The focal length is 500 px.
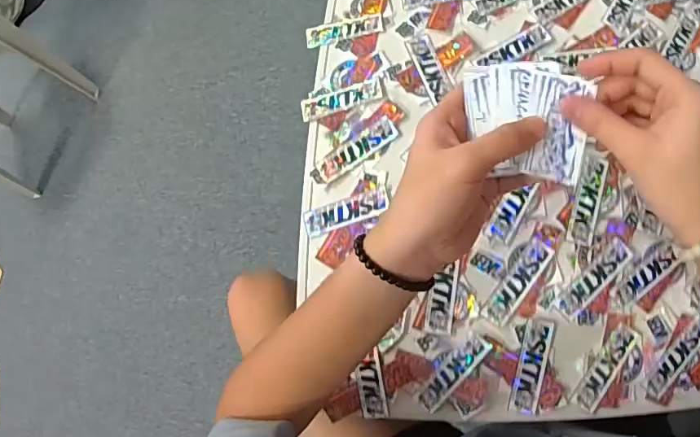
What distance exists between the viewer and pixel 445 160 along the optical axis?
26.9 cm

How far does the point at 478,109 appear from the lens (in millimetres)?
297

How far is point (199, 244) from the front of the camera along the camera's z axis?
43.00 inches

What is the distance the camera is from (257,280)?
0.54 metres

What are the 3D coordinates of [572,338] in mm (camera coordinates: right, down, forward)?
(185, 107, 390)

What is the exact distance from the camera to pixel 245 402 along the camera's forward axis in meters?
0.34

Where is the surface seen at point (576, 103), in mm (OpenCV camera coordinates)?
(132, -68, 267)

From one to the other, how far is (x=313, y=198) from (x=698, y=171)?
13.22 inches

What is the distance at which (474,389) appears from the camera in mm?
402

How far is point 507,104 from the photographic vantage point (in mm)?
289

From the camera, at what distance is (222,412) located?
0.35 meters

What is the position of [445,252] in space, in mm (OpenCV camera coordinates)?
(57, 21, 295)

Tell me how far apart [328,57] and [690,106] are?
1.204 ft

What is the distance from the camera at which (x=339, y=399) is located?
1.401ft
